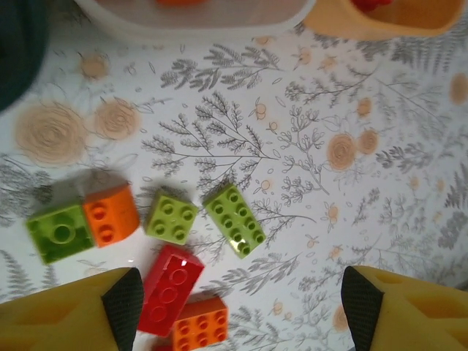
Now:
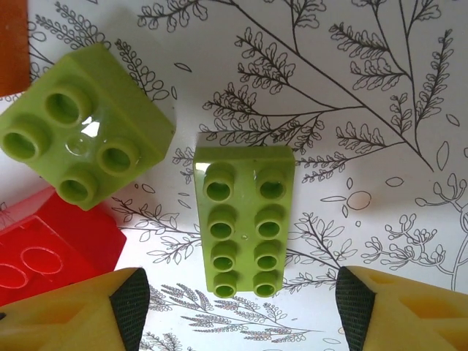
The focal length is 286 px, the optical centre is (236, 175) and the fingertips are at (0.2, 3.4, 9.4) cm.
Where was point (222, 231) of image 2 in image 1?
[229, 224]
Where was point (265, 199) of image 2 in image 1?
[234, 202]
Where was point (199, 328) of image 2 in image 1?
[251, 292]
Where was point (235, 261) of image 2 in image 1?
[241, 235]
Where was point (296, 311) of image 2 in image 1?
[284, 248]
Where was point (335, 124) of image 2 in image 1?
[238, 167]
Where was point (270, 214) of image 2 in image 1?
[240, 206]
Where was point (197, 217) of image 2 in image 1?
[217, 229]
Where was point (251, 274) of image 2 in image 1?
[250, 235]
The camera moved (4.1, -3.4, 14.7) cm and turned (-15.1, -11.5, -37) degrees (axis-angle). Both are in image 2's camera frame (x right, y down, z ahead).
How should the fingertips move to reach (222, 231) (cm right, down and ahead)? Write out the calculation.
Match in image 1: (229, 224)
Lens distortion: small
Corrected for the turn = (229, 224) rotated by (15.1, 11.5, 37) degrees = (279, 157)
Disparity in y = 157 - 231 = -74 px
Pixels from centre = 157 - 175 = -18 px
Depth = (focal length * move down - pixels from centre * move ahead) / disparity = (286 * (-3.4) - (-18) * 14.7) / (-74) = (-972.4 - (-264.6)) / (-74) = -707.8 / (-74) = 9.6 cm
Right of the camera = (x - centre x) * depth / focal length = (222 - 236) * 9.6 / 286 = -0.5 cm
Down from the camera = (y - centre y) * depth / focal length = (231 - 175) * 9.6 / 286 = 1.9 cm
Offset = (right, down, depth) - fingertips = (-0.5, 1.9, 9.6) - (0.2, 3.4, 9.4) = (-0.7, -1.5, 0.2) cm
Between the fingers? maybe
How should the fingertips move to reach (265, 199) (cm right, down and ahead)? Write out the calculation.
Match in image 1: (234, 202)
Lens distortion: small
Corrected for the turn = (234, 202) rotated by (15.1, 11.5, 37) degrees = (296, 143)
Disparity in y = 143 - 199 = -56 px
Pixels from centre = 143 - 175 = -32 px
Depth = (focal length * move down - pixels from centre * move ahead) / disparity = (286 * (-3.4) - (-32) * 14.7) / (-56) = (-972.4 - (-470.4)) / (-56) = -502 / (-56) = 9.0 cm
Right of the camera = (x - centre x) * depth / focal length = (265 - 236) * 9.0 / 286 = 0.9 cm
Down from the camera = (y - centre y) * depth / focal length = (199 - 175) * 9.0 / 286 = 0.8 cm
Offset = (right, down, depth) - fingertips = (0.9, 0.8, 9.0) - (0.2, 3.4, 9.4) = (0.7, -2.6, -0.4) cm
Between the fingers? no
